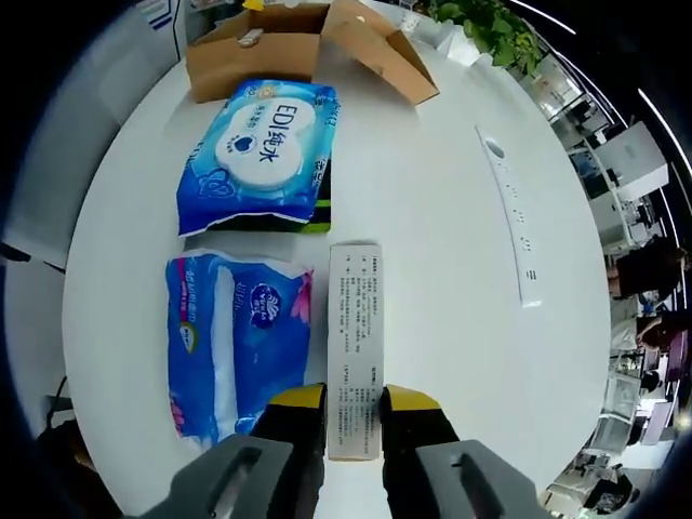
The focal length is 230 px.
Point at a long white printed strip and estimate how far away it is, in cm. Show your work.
Pixel: (357, 316)
Edge pixels: (328, 351), (383, 351)
Span in pixels = 383 - 328 = 55 px
Actual span ~ 2.8 cm
Distance = focal length * actual span / span in pixels = 230 * 2.8 / 55 = 11.7 cm
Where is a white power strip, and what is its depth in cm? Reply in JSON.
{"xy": [508, 183], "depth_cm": 27.0}
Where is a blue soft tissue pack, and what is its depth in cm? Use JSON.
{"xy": [257, 162], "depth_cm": 13.8}
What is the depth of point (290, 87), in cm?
16.0
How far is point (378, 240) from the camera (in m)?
0.193
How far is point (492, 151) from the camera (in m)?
0.278
